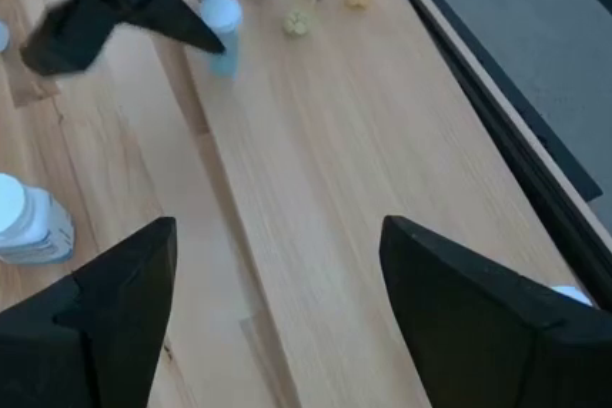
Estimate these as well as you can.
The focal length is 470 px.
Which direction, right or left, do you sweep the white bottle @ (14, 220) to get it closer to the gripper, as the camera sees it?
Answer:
right
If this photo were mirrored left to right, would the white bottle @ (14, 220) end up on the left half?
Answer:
no
